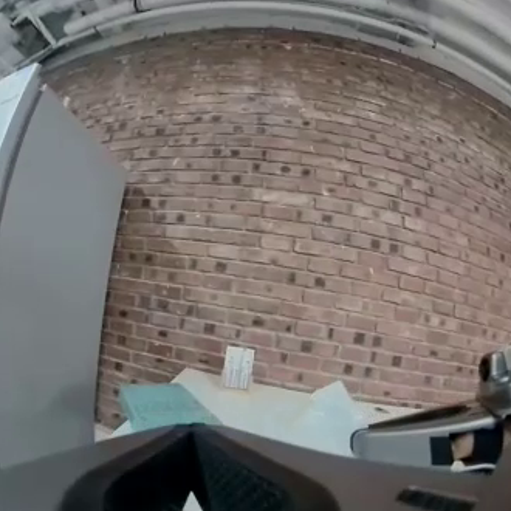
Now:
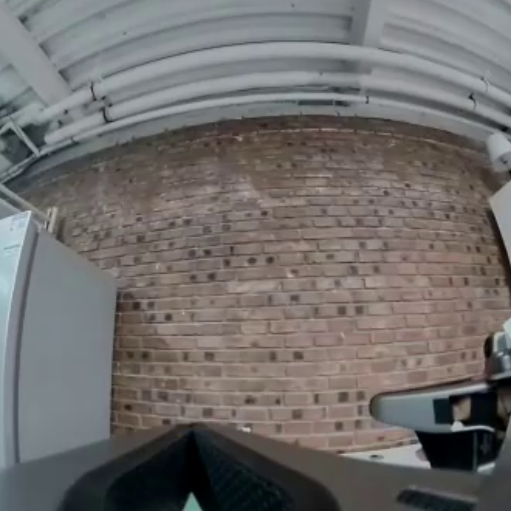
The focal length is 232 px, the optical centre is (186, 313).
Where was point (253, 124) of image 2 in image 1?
[304, 37]
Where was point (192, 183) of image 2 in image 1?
[228, 81]
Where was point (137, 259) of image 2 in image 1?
[153, 153]
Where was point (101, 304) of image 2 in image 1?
[106, 187]
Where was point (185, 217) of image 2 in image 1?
[214, 113]
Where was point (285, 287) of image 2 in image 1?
[318, 204]
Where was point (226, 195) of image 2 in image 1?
[265, 98]
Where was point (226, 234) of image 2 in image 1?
[260, 137]
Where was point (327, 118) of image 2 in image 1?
[387, 51]
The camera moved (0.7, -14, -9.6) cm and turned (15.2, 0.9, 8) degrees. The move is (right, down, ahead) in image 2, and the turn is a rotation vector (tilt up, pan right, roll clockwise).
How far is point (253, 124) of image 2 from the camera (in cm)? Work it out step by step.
Match in image 1: (304, 37)
Lens distortion: too large to triangulate
Depth by eye ~ 113.9 cm
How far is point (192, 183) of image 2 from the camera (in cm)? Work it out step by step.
Match in image 1: (228, 81)
Lens distortion: too large to triangulate
Depth by eye ~ 114.4 cm
